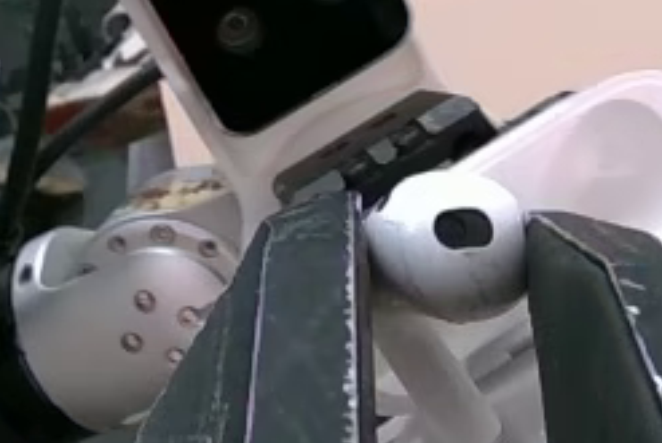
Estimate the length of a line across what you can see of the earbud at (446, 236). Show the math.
Actual size ≈ 1.4 cm
Endpoints: (446, 173), (446, 320)
Size in the image = 320 − 173 = 147 px
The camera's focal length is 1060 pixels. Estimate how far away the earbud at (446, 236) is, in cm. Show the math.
Distance = focal length × actual size / size in the image = 1060 × 1.4 / 147 = 10.1 cm
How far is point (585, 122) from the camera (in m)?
0.149
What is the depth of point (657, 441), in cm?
6.5
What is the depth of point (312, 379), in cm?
6.8
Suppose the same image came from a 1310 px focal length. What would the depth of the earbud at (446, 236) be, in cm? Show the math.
Distance = focal length × actual size / size in the image = 1310 × 1.4 / 147 = 12.5 cm
